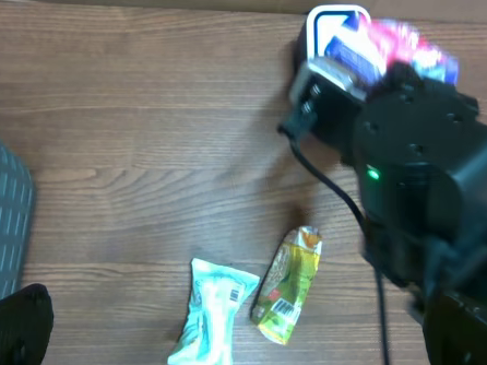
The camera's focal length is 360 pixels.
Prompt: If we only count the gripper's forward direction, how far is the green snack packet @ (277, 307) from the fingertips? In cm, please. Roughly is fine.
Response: ~23 centimetres.

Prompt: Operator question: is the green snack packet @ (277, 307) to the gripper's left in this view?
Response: Nope.

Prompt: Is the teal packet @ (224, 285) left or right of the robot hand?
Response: Left.

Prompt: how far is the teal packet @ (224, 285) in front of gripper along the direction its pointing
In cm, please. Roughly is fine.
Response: ~26 centimetres.

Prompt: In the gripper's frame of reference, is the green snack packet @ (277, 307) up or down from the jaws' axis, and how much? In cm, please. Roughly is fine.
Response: 24 centimetres down.

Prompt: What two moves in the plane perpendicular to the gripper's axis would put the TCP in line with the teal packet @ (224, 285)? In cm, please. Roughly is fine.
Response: 1 centimetre left and 23 centimetres down.

